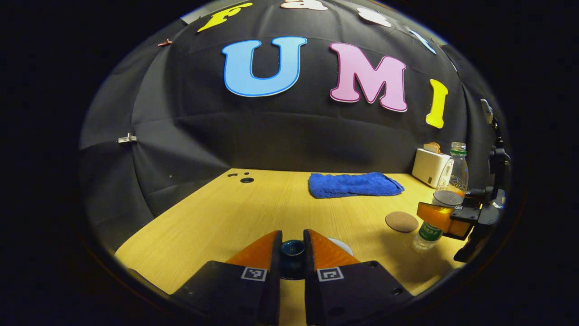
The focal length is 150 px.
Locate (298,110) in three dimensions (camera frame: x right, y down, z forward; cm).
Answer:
(3.4, -22.9, 48.0)

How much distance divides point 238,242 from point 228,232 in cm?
4.1

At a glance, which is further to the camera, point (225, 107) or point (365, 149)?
point (365, 149)

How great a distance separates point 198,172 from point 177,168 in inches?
4.44

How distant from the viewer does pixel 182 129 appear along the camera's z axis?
1.720ft

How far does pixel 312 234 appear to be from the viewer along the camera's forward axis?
13.0cm

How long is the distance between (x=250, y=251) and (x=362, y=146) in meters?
0.57

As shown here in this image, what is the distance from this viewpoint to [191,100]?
18.25 inches

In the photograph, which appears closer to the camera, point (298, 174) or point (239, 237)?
point (239, 237)

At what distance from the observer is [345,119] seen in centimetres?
48.0

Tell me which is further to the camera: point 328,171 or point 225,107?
point 328,171

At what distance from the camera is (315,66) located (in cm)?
39.3

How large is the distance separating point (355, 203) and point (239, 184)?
1.318 feet

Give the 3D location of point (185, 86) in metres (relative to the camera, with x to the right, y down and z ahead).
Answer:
(-0.468, -0.410, 0.427)

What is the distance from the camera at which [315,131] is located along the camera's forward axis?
0.52 metres

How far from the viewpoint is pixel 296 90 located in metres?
0.44

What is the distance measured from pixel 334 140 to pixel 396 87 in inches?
15.48

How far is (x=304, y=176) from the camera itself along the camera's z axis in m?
0.59

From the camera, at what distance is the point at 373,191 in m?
0.40

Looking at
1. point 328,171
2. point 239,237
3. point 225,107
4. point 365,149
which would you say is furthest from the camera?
point 328,171

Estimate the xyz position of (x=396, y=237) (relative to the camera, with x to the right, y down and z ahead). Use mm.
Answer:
(225, 167, 205)

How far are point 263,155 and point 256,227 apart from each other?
0.38 metres

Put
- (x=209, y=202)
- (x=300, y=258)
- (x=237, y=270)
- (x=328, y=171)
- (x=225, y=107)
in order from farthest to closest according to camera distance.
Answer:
(x=328, y=171) → (x=225, y=107) → (x=209, y=202) → (x=300, y=258) → (x=237, y=270)
